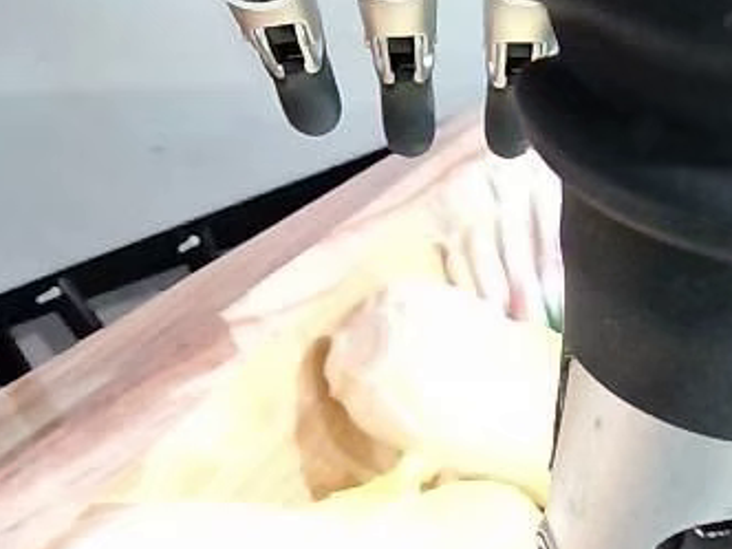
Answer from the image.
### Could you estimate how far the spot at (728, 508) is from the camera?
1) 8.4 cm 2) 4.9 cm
1)

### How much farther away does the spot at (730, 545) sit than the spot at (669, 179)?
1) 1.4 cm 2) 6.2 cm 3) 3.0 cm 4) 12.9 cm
3)

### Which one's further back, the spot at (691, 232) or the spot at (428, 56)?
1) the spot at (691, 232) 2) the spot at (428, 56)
2)

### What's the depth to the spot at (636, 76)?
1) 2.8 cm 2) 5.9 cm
2)

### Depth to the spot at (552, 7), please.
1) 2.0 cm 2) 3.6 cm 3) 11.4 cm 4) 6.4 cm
4)

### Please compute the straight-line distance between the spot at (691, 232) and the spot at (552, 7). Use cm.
2.6 cm.

